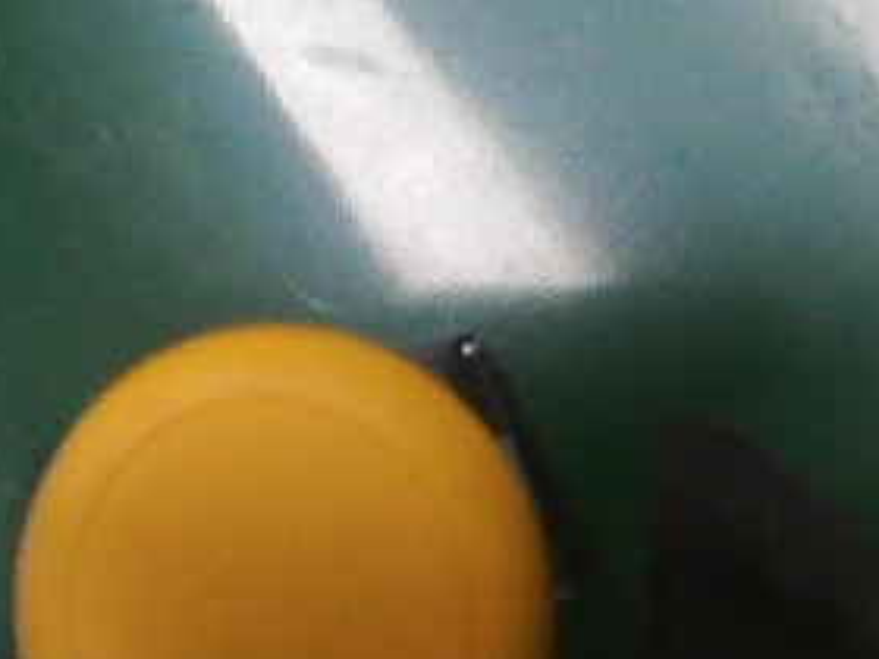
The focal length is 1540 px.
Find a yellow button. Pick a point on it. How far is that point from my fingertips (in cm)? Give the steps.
Where the fingertips would meet: at (262, 560), depth: about 11.7 cm
Yellow button: at (284, 582), depth: about 11.5 cm
Ahead = object depth - fingertip depth = 11.5 - 11.7 = -0.2 cm
Right of the fingertips: about 0.2 cm
Down from the fingertips: about 0.1 cm
Straight-line distance = sqrt(ahead^2 + right^2 + down^2) = sqrt((-0.2)^2 + 0.2^2 + 0.1^2) = 0.3 cm
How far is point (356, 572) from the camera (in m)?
0.12
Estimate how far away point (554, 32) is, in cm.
18.2
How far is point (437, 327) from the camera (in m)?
0.18
